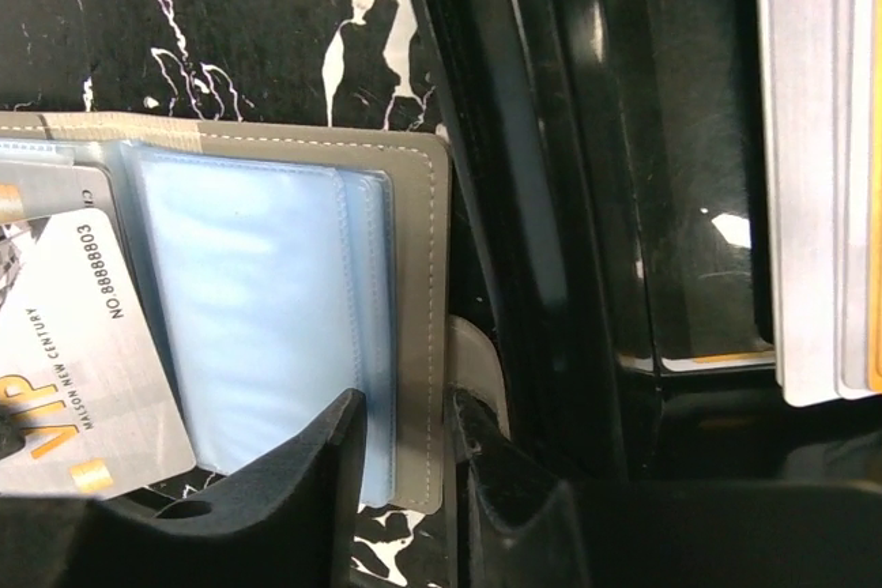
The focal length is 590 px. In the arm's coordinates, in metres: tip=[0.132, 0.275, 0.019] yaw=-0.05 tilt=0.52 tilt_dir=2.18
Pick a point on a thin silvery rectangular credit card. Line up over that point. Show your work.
Thin silvery rectangular credit card: pixel (4, 323)
Where the gripper would land: (403, 398)
Gap right in the picture ~ -0.083 m
Gap up in the picture ~ 0.025 m
Picture right, in the arm's axes = (cos(yaw), sin(yaw)) = (cos(-0.05), sin(-0.05)) = (0.999, -0.050)
Picture up, in the arm's axes = (-sin(yaw), cos(yaw)) = (0.050, 0.999)
Move = gap right * picture right + gap up * picture up = -0.083 * (0.999, -0.050) + 0.025 * (0.050, 0.999) = (-0.082, 0.029) m
New position = tip + move = (0.132, 0.275) + (-0.082, 0.029) = (0.050, 0.304) m
Length of the move = sqrt((-0.082)**2 + 0.029**2) = 0.087 m
Lined up to begin with (within 0.02 m)? 0.087 >= 0.02, so no
